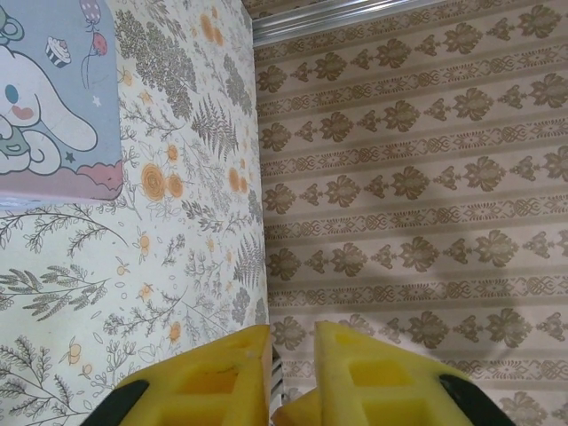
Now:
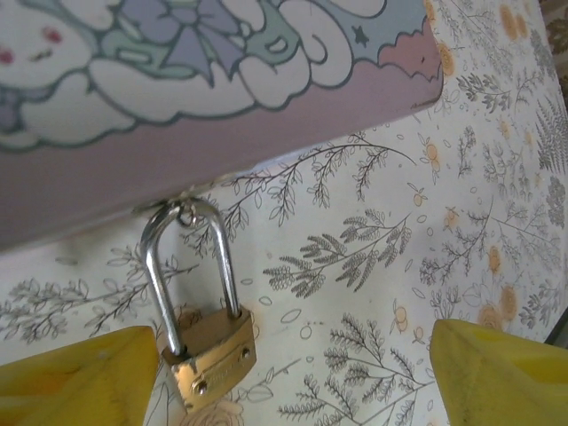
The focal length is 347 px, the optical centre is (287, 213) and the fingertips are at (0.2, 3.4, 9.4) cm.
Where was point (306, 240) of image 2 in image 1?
[7, 270]
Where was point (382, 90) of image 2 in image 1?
[72, 184]
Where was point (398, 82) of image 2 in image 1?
[86, 184]
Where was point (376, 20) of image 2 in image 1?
[84, 153]
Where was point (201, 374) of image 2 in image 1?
out of view
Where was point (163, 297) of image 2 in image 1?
out of view
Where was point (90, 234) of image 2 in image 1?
out of view
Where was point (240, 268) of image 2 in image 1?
out of view
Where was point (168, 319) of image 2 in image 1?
out of view
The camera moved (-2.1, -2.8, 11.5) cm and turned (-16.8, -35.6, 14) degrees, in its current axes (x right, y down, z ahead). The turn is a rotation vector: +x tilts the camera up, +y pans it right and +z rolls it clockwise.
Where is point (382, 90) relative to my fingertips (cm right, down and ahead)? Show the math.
Same point in image 1: (72, 184)
Lens distortion: small
Without the rotation = (72, 184) rotated by (16.8, 35.6, -14) degrees = (293, 111)
Disparity in x = 293 - 382 = -89 px
Pixels from centre = 293 - 287 = 6 px
Depth = (focal length × move right - pixels from centre × move ahead) / disparity = (347 × (-2.1) - 6 × 11.5) / (-89) = (-728.7 - 69) / (-89) = -797.7 / (-89) = 9.0 cm
Right of the camera = (x - centre x) × depth / focal length = (382 - 287) × 9.0 / 347 = 2.5 cm
Down from the camera = (y - centre y) × depth / focal length = (90 - 213) × 9.0 / 347 = -3.2 cm
Offset = (right, down, depth) - fingertips = (2.5, -3.2, 9.0) - (0.2, 3.4, 9.4) = (2.3, -6.6, -0.4) cm
Between the fingers? no
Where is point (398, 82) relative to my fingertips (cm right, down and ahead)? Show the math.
Same point in image 1: (86, 184)
Lens distortion: small
Without the rotation = (86, 184) rotated by (16.8, 35.6, -14) degrees = (303, 107)
Disparity in x = 303 - 398 = -95 px
Pixels from centre = 303 - 287 = 16 px
Depth = (focal length × move right - pixels from centre × move ahead) / disparity = (347 × (-2.1) - 16 × 11.5) / (-95) = (-728.7 - 184) / (-95) = -912.7 / (-95) = 9.6 cm
Right of the camera = (x - centre x) × depth / focal length = (398 - 287) × 9.6 / 347 = 3.1 cm
Down from the camera = (y - centre y) × depth / focal length = (82 - 213) × 9.6 / 347 = -3.6 cm
Offset = (right, down, depth) - fingertips = (3.1, -3.6, 9.6) - (0.2, 3.4, 9.4) = (2.9, -7.0, 0.2) cm
Between the fingers? no
